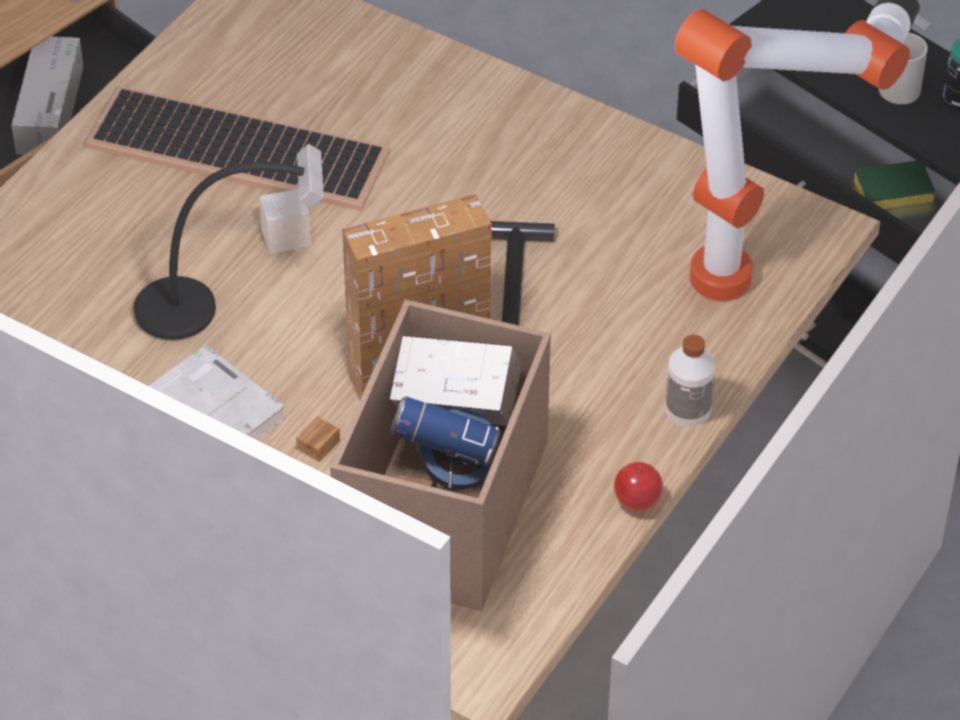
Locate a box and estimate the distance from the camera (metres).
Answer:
[414, 271], 3.844 metres

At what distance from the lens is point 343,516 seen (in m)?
3.23

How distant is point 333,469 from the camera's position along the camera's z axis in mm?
3651

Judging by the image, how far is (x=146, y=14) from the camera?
217.43 inches

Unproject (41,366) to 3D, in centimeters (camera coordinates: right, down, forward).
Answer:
(-50.9, 0.8, 338.5)

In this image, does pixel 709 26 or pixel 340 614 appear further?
pixel 709 26

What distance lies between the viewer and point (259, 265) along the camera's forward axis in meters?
4.18

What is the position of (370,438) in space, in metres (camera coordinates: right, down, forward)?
(-0.142, 0.102, 3.793)

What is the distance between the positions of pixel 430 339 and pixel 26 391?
1.980 ft

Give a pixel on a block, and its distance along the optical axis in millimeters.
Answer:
(318, 439), 3932 millimeters

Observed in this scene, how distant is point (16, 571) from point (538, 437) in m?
0.71

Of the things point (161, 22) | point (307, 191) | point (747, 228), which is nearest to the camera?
point (307, 191)

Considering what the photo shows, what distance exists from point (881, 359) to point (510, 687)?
653 millimetres

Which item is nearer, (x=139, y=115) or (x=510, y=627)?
(x=510, y=627)

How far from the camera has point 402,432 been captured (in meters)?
3.72

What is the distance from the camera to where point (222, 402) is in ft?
13.05

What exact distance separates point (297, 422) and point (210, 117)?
60.7 cm

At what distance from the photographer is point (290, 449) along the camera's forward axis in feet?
12.98

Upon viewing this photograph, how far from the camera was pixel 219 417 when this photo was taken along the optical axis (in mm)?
3959
